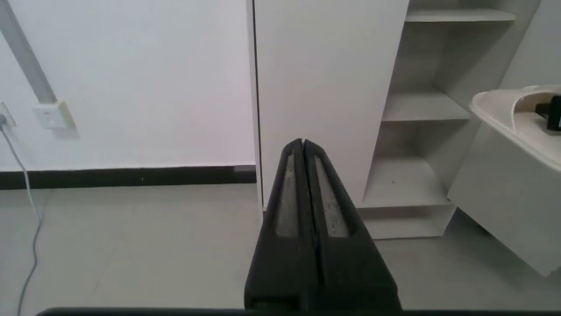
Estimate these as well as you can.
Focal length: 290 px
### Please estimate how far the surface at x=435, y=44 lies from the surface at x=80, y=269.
It comes to 101.9 centimetres.

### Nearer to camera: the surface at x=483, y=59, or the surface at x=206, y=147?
The closer one is the surface at x=483, y=59.

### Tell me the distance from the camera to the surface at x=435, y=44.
I'd say 69.5 centimetres.

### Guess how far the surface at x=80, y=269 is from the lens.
It's 67.6 centimetres away.

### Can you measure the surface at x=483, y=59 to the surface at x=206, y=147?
Roughly 68.9 centimetres.

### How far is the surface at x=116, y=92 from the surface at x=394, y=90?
Close to 70.4 centimetres.

